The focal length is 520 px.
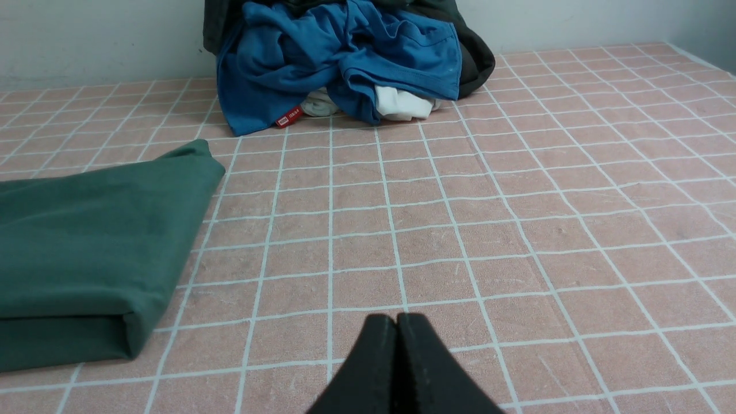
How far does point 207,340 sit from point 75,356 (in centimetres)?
7.4

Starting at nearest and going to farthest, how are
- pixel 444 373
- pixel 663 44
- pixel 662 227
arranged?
pixel 444 373 < pixel 662 227 < pixel 663 44

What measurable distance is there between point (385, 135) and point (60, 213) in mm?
307

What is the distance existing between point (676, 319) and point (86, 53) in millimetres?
756

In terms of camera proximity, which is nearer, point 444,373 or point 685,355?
point 444,373

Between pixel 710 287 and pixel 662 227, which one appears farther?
pixel 662 227

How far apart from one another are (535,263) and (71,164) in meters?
0.456

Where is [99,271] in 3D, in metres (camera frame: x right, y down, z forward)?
(-0.165, 0.033, 0.309)

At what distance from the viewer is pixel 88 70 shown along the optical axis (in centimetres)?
72.7

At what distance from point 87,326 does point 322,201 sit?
0.665 ft

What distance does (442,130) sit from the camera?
55.3 cm

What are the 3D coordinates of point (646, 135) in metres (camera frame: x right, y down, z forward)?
(0.265, -0.080, 0.520)

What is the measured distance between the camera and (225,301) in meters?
0.347

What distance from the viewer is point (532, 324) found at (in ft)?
1.035

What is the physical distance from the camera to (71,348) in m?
0.303

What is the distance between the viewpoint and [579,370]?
287mm

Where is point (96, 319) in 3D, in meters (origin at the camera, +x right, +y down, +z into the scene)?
(-0.162, 0.059, 0.302)

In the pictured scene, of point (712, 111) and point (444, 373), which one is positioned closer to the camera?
point (444, 373)

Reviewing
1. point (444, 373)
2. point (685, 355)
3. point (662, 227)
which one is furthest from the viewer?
point (662, 227)

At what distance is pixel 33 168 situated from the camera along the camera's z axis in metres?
0.523

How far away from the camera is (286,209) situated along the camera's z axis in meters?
0.438

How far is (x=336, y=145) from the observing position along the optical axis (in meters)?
0.535

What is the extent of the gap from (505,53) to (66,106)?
1.941 ft
